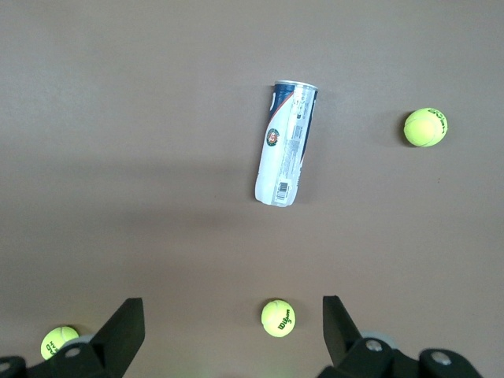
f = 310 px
> The can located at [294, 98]: offset from the fingertips, in the hand frame, in millimeters?
81 right / 170 up / 351 forward
